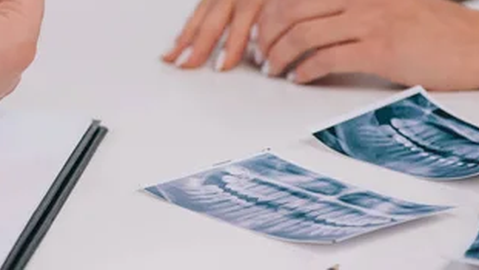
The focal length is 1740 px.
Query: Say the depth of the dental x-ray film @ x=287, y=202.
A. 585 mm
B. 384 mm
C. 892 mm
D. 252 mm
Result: C. 892 mm
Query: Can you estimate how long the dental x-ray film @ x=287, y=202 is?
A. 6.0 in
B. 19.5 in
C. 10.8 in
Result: A. 6.0 in
